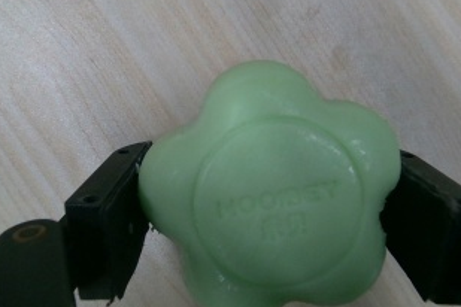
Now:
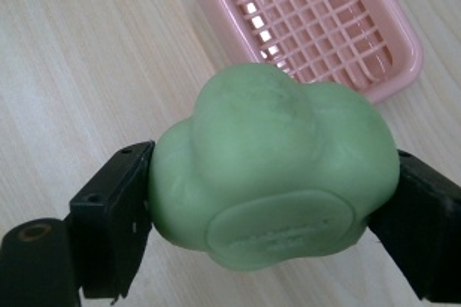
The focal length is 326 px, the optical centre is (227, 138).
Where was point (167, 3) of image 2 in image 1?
out of view
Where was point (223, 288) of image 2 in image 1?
[354, 34]
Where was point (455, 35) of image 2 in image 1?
out of view
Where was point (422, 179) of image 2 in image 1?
on the gripper
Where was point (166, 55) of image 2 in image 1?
out of view
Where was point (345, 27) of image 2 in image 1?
out of view
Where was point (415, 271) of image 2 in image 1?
on the gripper
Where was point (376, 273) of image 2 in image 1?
out of view
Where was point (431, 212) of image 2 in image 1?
on the gripper
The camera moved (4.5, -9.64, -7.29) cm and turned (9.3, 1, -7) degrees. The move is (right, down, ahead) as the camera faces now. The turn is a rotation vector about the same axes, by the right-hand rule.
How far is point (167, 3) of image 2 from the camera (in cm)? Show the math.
In image 1: out of view, so can't triangulate
Depth ≈ 19.6 cm
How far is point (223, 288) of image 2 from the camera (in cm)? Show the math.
In image 1: (354, 34)
Lens distortion: small
Without the rotation = (354, 34) rotated by (-9.3, -1, 7) degrees = (351, 105)
Shift in y = 105 − 288 = -183 px
Pixels from centre = 105 − 138 = -33 px
Depth = (focal length × move down − pixels from centre × move ahead) / shift = (326 × (-9.64) − (-33) × (-7.29)) / (-183) = (-3142.64 − 240.57) / (-183) = -3383.21 / (-183) = 18.5 cm
